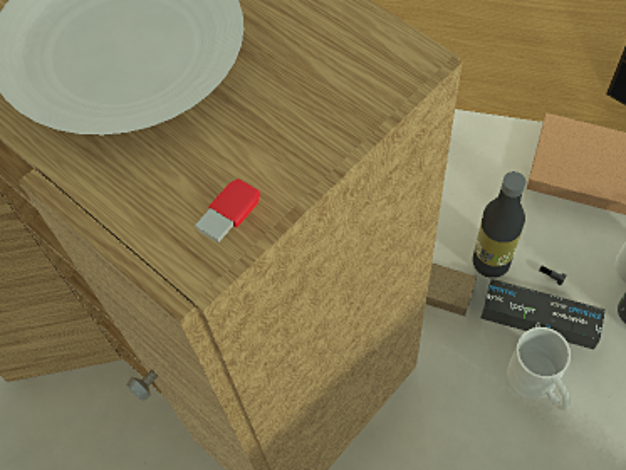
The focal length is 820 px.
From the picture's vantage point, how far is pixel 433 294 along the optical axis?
1.210 metres

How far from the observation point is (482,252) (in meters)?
1.199

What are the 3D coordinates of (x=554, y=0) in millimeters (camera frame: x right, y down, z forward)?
(832, -808, 2743)

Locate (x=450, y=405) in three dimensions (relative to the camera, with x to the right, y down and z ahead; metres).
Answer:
(0.195, 0.242, 1.157)

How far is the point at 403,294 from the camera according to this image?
883 millimetres

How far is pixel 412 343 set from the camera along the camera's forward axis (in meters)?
1.067

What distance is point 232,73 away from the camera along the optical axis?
0.611 metres

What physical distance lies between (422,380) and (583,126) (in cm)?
51.6

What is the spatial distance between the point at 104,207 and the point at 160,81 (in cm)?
10.7

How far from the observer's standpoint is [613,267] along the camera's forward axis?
124.4 centimetres

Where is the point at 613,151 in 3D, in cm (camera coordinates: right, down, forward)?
(49.5, -13.7, 131.0)

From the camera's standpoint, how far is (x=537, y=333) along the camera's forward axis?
3.678 ft

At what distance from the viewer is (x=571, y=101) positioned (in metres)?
2.532

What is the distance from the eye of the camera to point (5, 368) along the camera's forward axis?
117.2cm
